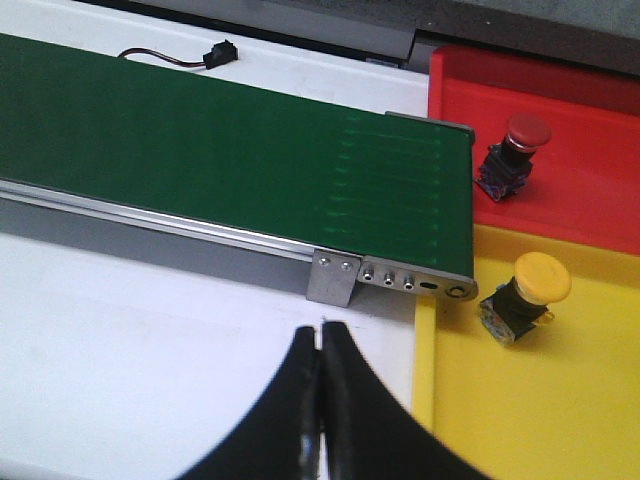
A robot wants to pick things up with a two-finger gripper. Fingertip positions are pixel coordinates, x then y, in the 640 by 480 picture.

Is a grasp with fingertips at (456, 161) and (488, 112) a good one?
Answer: No

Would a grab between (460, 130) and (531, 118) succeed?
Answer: No

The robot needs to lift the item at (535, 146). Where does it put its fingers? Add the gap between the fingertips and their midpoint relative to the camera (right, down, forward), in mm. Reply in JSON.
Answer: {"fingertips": [[485, 138], [547, 167]], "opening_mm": 58, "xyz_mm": [177, -67, 439]}

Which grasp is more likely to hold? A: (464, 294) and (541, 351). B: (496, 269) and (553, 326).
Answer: B

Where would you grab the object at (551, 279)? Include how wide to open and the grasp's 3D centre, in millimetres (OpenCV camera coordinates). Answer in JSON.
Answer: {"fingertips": [[489, 268], [561, 326]], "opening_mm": 61, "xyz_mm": [148, 49, 354]}

